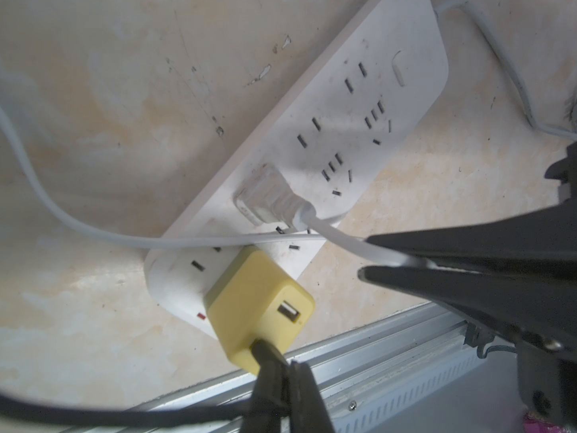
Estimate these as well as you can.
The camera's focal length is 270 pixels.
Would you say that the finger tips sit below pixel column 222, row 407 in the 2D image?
No.
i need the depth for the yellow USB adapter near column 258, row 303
122 mm.
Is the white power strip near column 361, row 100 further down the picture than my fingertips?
No.
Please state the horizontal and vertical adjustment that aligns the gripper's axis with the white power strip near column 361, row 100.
Right by 54 mm, then up by 71 mm.
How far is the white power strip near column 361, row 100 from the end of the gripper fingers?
141 mm.
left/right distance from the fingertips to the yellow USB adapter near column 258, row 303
Left by 7 mm.
